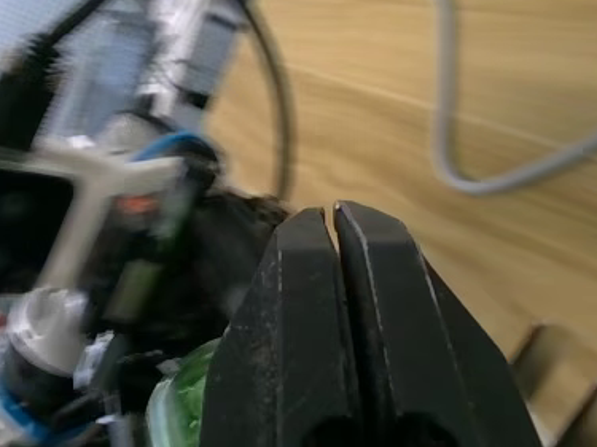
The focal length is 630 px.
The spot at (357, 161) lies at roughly 18.0 in from the camera.
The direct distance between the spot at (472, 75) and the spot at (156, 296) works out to 10.2 in.
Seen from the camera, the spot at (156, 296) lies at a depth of 8.4 in.
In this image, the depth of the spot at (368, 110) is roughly 18.1 in.
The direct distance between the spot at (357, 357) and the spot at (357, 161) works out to 15.4 in.
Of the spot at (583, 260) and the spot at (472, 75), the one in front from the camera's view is the spot at (583, 260).
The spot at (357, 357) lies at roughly 2.8 in from the camera.
